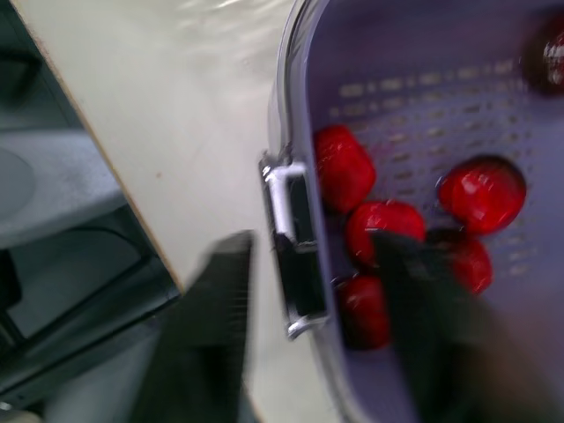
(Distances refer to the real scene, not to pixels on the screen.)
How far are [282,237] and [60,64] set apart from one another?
12.8 centimetres

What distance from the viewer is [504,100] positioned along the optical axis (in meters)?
0.153

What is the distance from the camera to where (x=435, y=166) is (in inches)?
6.09

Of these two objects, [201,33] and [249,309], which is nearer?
[249,309]

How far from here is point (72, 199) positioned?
0.320 metres

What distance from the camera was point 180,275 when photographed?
15.9 centimetres

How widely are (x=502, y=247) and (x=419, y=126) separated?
0.242 feet

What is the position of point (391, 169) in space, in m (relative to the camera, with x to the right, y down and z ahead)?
(0.048, -0.018, 0.152)

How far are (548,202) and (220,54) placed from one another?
0.545 feet

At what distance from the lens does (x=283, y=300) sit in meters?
0.085

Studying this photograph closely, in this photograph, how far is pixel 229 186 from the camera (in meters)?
0.156

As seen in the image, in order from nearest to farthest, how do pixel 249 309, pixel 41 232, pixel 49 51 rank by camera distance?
pixel 249 309, pixel 49 51, pixel 41 232

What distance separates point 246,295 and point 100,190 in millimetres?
316

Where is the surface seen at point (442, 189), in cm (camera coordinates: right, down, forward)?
(7.1, -1.0, 15.3)

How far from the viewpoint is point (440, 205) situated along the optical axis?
0.157 m

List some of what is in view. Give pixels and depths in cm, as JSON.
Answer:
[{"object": "metal handle", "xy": [286, 189], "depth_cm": 8.8}]

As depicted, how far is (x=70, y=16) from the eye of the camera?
0.141 meters
